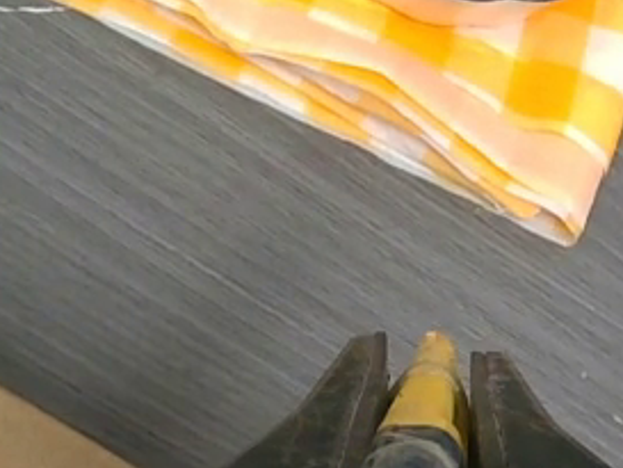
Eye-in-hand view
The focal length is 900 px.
- Depth-wise, which is further back, the spot at pixel (x=496, y=428) or the spot at pixel (x=617, y=113)?
- the spot at pixel (x=617, y=113)
- Estimate the true distance between the spot at pixel (x=192, y=386) and the spot at pixel (x=217, y=206). No need to be exact.
- 6 cm
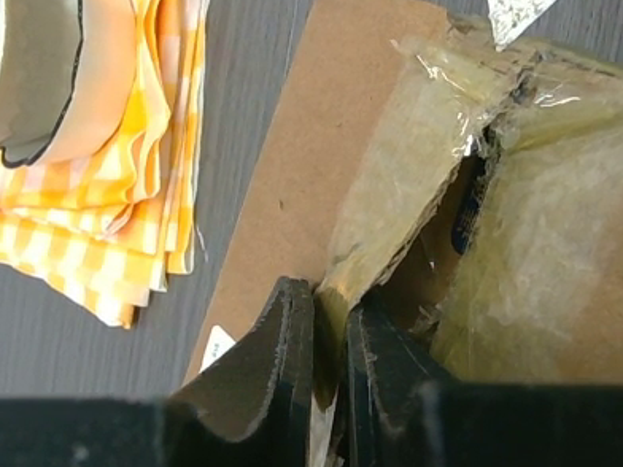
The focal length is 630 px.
- Depth-wise, which is further back, the spot at pixel (x=355, y=45) or the spot at pixel (x=474, y=269)?
- the spot at pixel (x=355, y=45)
- Estimate the true distance between the spot at pixel (x=587, y=432) and the spot at pixel (x=474, y=269). No need to be exact.
- 8 cm
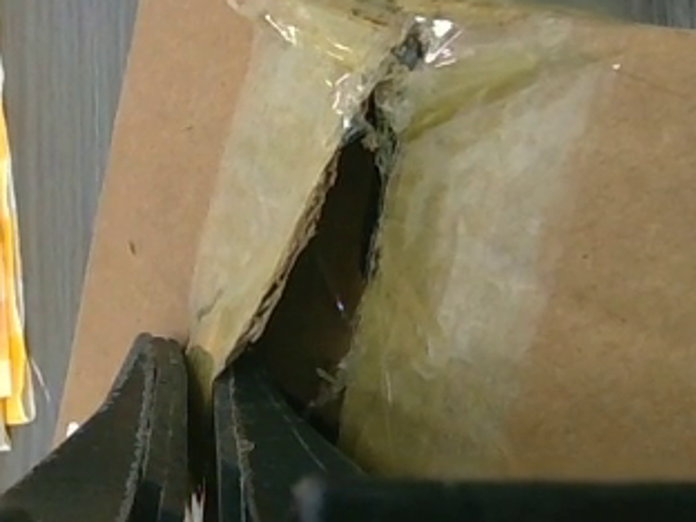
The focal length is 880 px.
- Depth-wise, which is further back, the spot at pixel (x=257, y=313) or the spot at pixel (x=12, y=297)?
- the spot at pixel (x=12, y=297)
- Estimate the true distance between the spot at pixel (x=74, y=197) and the spot at pixel (x=346, y=291). No need to be exact.
- 24 cm
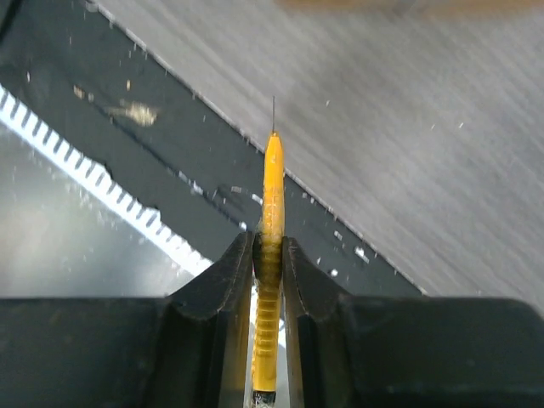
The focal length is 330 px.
- Depth-wise, which is further back, the spot at pixel (x=250, y=109) or the spot at pixel (x=39, y=159)?
- the spot at pixel (x=39, y=159)
- Estimate the true distance between the spot at pixel (x=39, y=159) and the spot at pixel (x=480, y=280). No need to be exact.
- 38 cm
